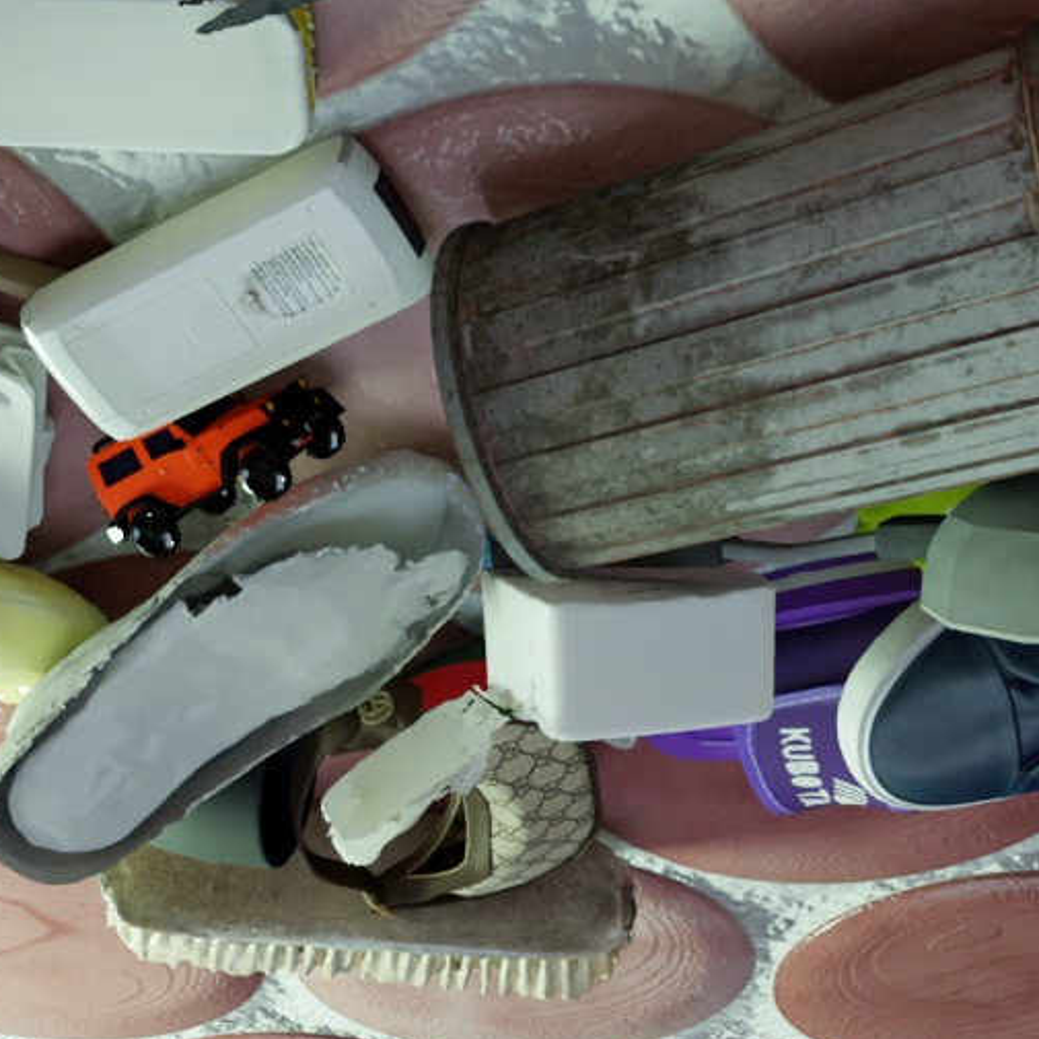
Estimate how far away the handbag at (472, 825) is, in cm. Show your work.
Edges: (299, 808), (598, 808)
Physical span parallel to the image plane ≈ 13.7 cm
Span in the image = 598 - 299 = 299 px
Focal length ≈ 1890 px
Depth = focal length × physical span / span in the image = 1890 × 13.7 / 299 = 86.6 cm
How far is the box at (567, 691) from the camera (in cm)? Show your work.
Edges: (323, 797), (772, 629)
Physical span parallel to the image plane ≈ 18.5 cm
Span in the image = √((772 - 323)² + (797 - 629)²) = 479 px
Depth = focal length × physical span / span in the image = 1890 × 18.5 / 479 = 73.0 cm
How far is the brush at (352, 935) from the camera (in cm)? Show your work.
Edges: (107, 921), (635, 918)
Physical span parallel to the image plane ≈ 26.8 cm
Span in the image = √((635 - 107)² + (921 - 918)²) = 528 px
Depth = focal length × physical span / span in the image = 1890 × 26.8 / 528 = 95.9 cm
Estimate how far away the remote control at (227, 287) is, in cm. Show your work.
Edges: (51, 379), (402, 204)
Physical span parallel to the image plane ≈ 13.2 cm
Span in the image = √((402 - 51)² + (379 - 204)²) = 392 px
Depth = focal length × physical span / span in the image = 1890 × 13.2 / 392 = 63.6 cm
